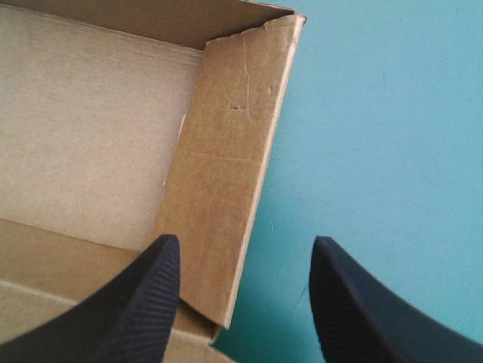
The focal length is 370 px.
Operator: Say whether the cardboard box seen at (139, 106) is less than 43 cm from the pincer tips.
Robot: Yes.
